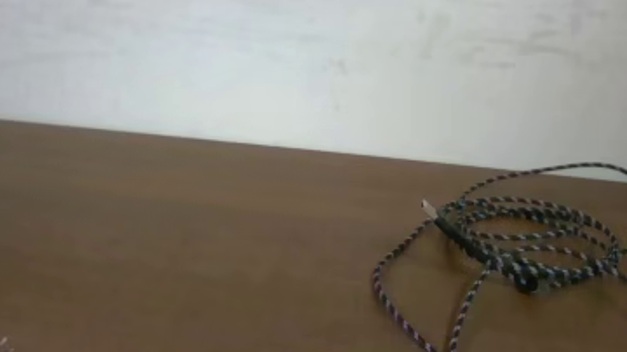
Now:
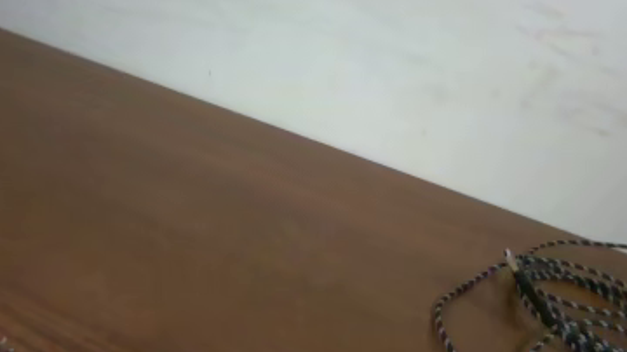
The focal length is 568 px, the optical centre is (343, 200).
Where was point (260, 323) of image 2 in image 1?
[200, 333]
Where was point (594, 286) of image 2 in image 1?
[529, 214]
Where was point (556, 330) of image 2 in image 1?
[490, 265]
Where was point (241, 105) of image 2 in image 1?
[154, 125]
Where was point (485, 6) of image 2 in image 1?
out of view
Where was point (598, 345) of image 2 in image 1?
[533, 270]
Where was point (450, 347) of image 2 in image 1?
[391, 308]
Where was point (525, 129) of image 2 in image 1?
[430, 81]
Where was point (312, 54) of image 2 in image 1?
[209, 59]
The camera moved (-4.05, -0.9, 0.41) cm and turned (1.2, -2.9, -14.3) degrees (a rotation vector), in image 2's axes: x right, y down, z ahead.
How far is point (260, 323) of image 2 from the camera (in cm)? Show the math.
Match in image 1: (200, 333)
Lens distortion: small
With the camera's turn undone = (200, 333) rotated by (-1.2, 2.9, 14.3) degrees = (200, 308)
Parallax in x = 200 - 260 = -60 px
Pixels from centre = 200 - 343 = -143 px
Depth = (focal length × move right - pixels from centre × move ahead) / parallax = (568 × (-4.05) - (-143) × 0.41) / (-60) = (-2300.4 - (-58.63)) / (-60) = -2241.77 / (-60) = 37.4 cm
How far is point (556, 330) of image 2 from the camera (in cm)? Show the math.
Match in image 1: (490, 265)
Lens distortion: small
With the camera's turn undone = (490, 265) rotated by (-1.2, 2.9, 14.3) degrees = (499, 316)
Parallax in x = 499 - 556 = -57 px
Pixels from centre = 499 - 343 = 156 px
Depth = (focal length × move right - pixels from centre × move ahead) / parallax = (568 × (-4.05) - 156 × 0.41) / (-57) = (-2300.4 - 63.96) / (-57) = -2364.36 / (-57) = 41.5 cm
